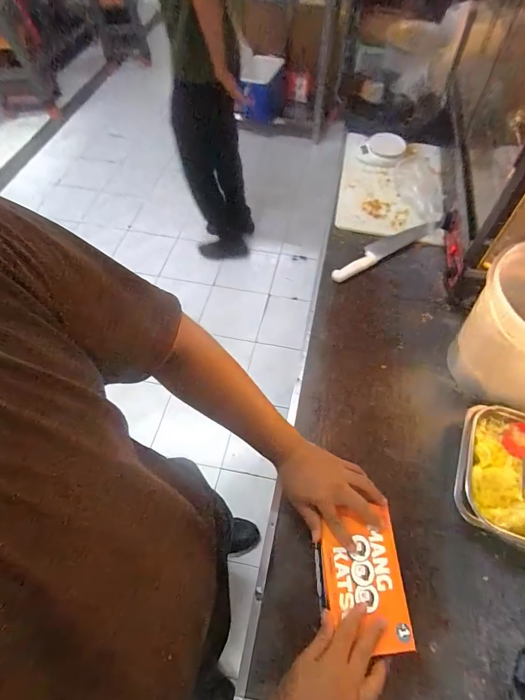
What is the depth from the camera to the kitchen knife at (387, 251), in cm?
85.5
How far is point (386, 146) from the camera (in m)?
0.995
